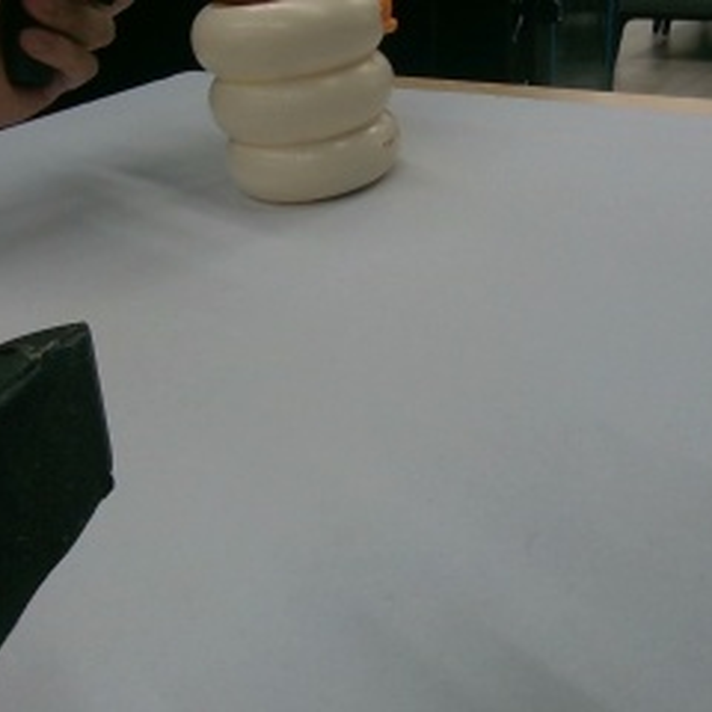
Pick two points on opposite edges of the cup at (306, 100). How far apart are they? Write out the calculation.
Real size ~ 9.3 cm
Endpoints: (210, 103), (385, 98)
Size in the image = sqrt((385 - 210)**2 + (103 - 98)**2) = 175 px
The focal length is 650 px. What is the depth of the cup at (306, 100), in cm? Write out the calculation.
Depth = focal length * real size / size in the image = 650 * 9.3 / 175 = 34.5 cm
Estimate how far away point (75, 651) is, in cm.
15.2
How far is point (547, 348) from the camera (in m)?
0.222
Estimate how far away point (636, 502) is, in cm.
16.4
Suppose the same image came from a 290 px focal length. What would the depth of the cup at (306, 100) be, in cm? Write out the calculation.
Depth = focal length * real size / size in the image = 290 * 9.3 / 175 = 15.4 cm
